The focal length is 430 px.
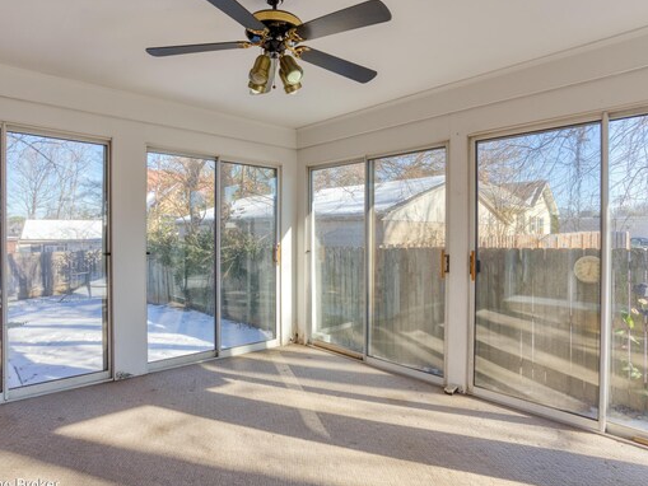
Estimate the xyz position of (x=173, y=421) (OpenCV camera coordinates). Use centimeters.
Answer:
(-102, 121, 291)

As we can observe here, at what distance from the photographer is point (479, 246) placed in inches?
133

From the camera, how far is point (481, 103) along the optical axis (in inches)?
127

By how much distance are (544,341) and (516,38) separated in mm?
2052

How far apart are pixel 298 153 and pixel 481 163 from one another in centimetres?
222

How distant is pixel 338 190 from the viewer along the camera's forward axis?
4.53m

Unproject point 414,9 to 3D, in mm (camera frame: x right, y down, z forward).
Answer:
(480, -1240, 2239)

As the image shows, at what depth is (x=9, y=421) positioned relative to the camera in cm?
286

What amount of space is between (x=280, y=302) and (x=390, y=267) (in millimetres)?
1421

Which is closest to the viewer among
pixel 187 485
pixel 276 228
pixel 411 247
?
pixel 187 485

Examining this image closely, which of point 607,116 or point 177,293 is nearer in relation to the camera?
point 607,116

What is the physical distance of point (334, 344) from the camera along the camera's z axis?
4.65 metres

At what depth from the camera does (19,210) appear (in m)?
3.25

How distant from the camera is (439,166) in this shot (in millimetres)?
3634

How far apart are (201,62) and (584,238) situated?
2.86 meters

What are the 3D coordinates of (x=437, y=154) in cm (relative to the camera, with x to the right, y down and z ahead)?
(98, -76, 364)

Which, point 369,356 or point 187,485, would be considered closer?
point 187,485

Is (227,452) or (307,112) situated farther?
(307,112)

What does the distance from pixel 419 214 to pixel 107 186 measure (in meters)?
2.72

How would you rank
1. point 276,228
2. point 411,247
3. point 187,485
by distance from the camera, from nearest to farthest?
point 187,485, point 411,247, point 276,228

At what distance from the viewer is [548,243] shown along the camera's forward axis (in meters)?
3.01

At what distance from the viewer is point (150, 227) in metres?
3.89

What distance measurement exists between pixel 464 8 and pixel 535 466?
2.53m
